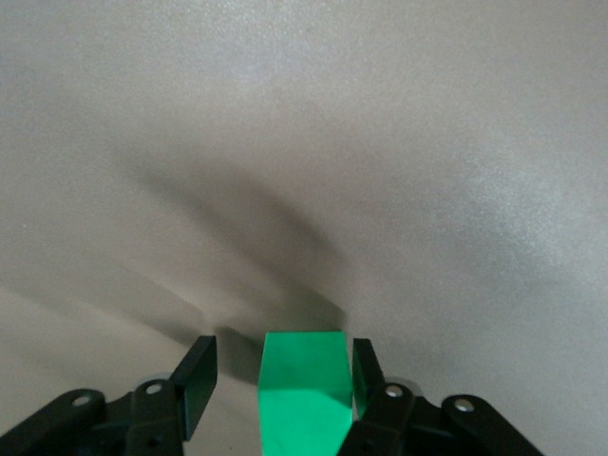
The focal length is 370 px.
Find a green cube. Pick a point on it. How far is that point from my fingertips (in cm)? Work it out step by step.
Where the fingertips would meet: pixel (283, 371), depth ≈ 16.4 cm
Green cube: pixel (302, 393), depth ≈ 12.1 cm
Forward = object depth - fingertip depth = 12.1 - 16.4 = -4.3 cm
Right of the fingertips ≈ 0.9 cm
Down from the fingertips ≈ -0.9 cm
Straight-line distance = √(forward² + right² + down²) = √((-4.3)² + 0.9² + (-0.9)²) = 4.5 cm
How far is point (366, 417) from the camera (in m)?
0.096
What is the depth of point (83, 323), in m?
0.158
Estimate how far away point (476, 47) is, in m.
0.121
